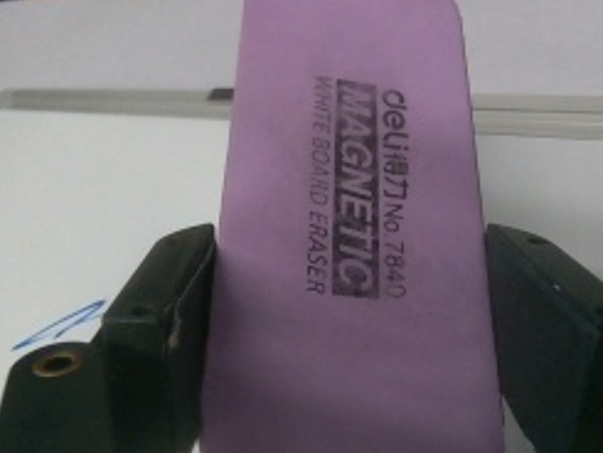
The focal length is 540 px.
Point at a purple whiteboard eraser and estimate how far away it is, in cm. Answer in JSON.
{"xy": [350, 404], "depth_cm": 8.4}
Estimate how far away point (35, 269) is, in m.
0.264
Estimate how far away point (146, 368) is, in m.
0.069
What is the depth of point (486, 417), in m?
0.085
